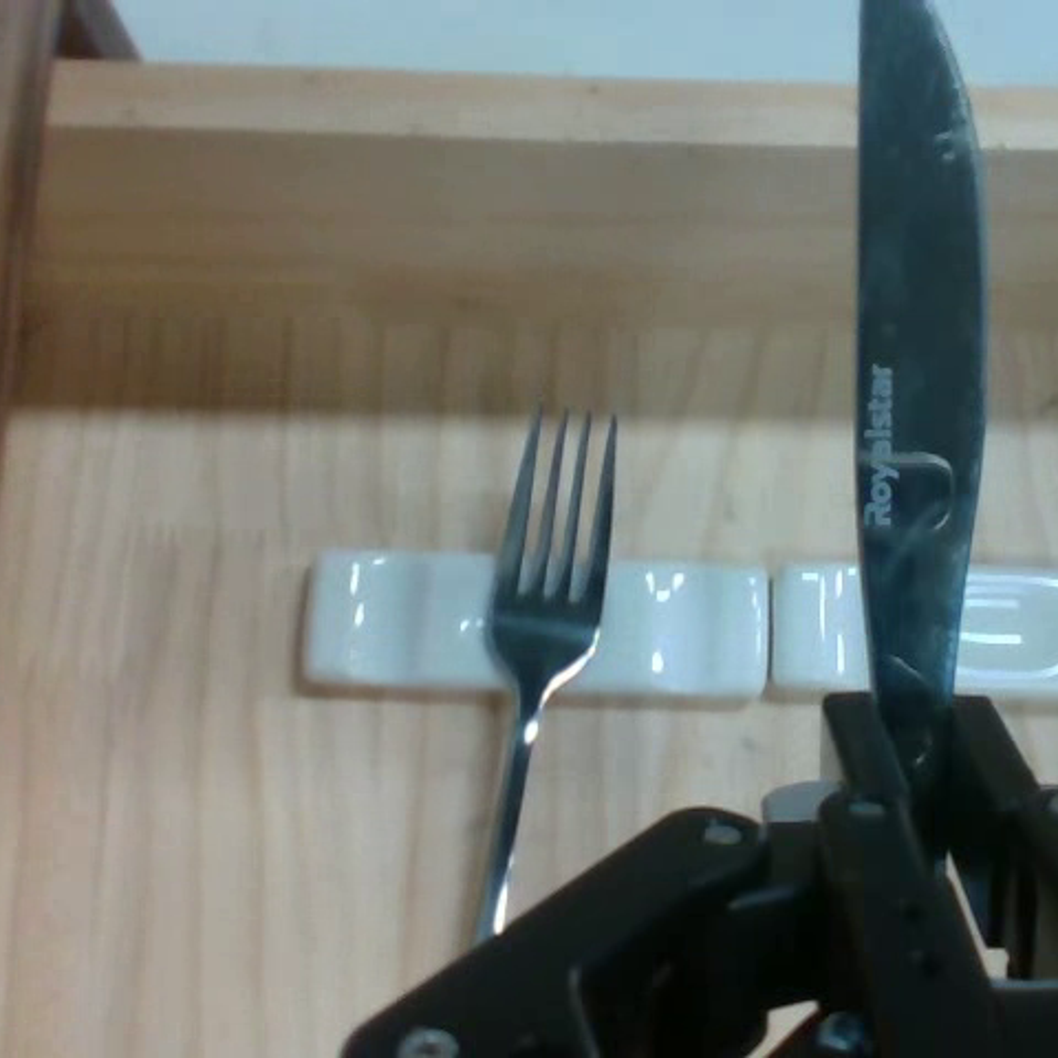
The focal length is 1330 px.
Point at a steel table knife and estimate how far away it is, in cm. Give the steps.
Position in the image: (920, 375)
Endpoints: (858, 385), (984, 386)
Size in the image = √((984 − 858)² + (386 − 385)²) = 126 px
Physical size ≈ 1.6 cm
Distance = focal length × physical size / size in the image = 1330 × 1.6 / 126 = 16.9 cm
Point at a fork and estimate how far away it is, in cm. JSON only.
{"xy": [538, 640], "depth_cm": 33.1}
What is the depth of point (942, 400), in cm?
17.0
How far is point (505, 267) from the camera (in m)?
0.342
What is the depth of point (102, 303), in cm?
35.7
